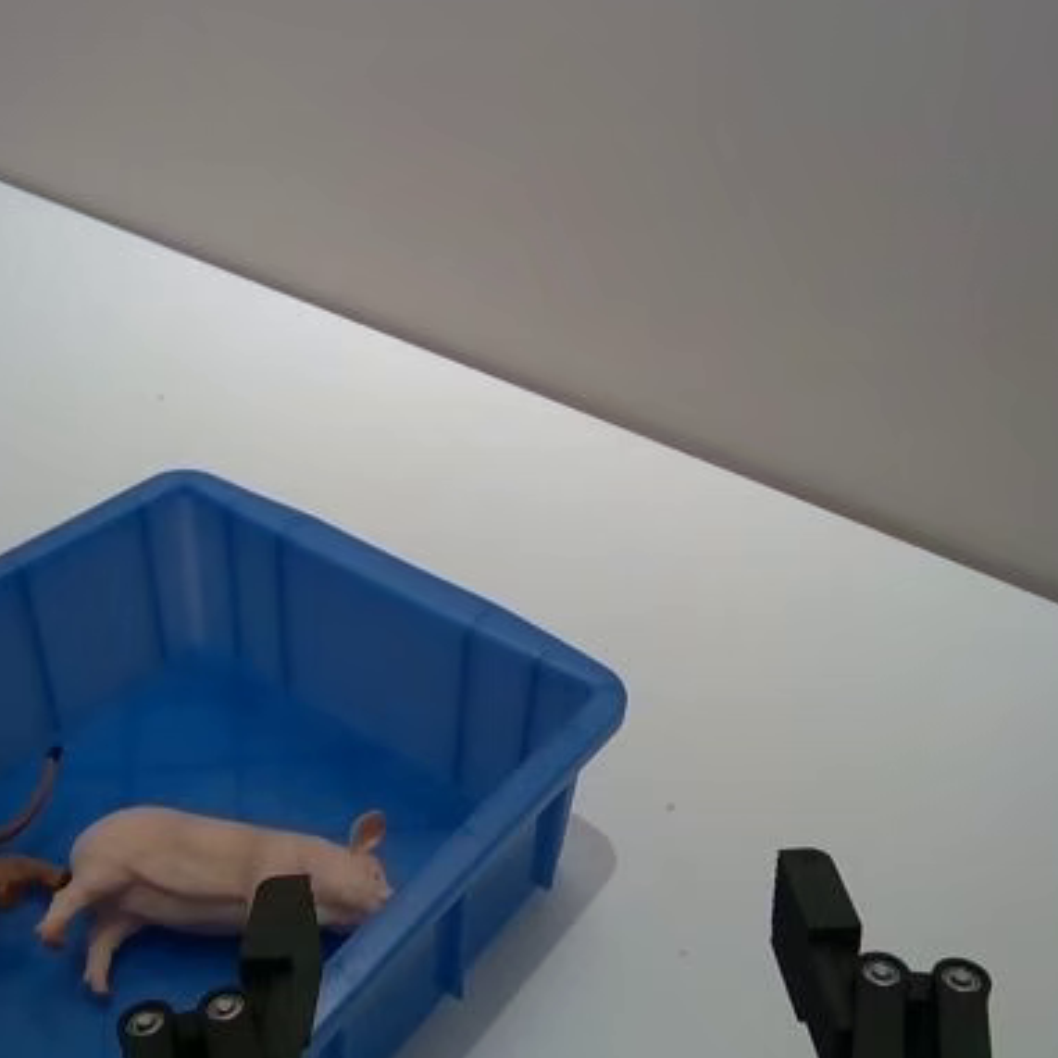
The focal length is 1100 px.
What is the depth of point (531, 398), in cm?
58.5
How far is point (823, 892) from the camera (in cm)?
16.3
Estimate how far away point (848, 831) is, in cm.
36.7
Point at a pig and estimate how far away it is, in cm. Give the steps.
Location: (151, 865)
Edges: (39, 922), (385, 826)
Apparent span = sqrt((385 - 39)**2 + (922 - 826)**2) = 359 px
Real span ~ 9.1 cm
Depth = focal length * real span / apparent span = 1100 * 9.1 / 359 = 27.9 cm
